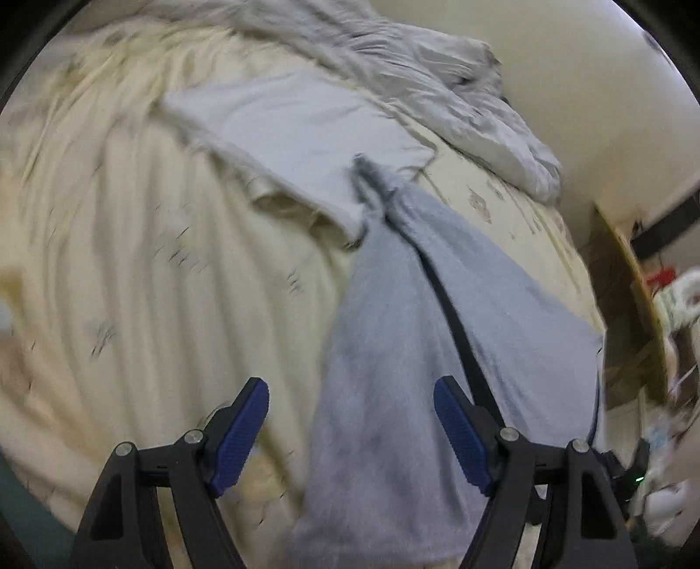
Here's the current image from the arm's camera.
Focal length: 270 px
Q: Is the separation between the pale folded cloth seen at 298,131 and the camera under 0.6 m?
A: Yes.
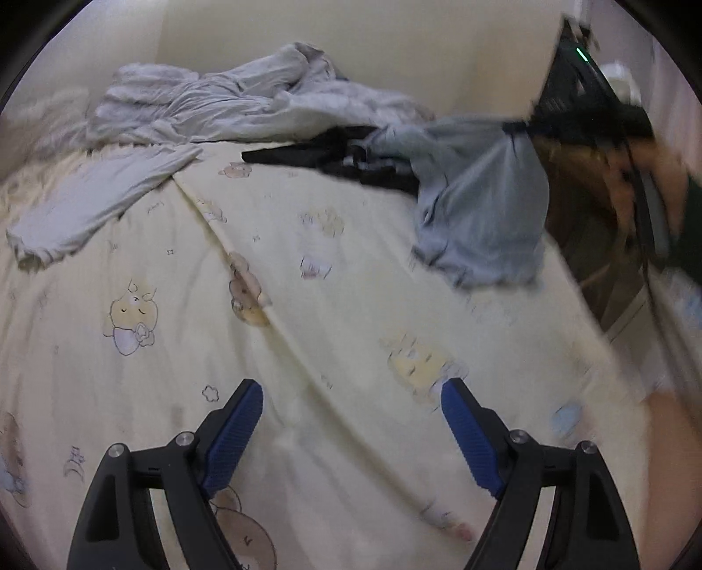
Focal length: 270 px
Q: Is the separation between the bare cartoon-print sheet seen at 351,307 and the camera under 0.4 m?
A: Yes.
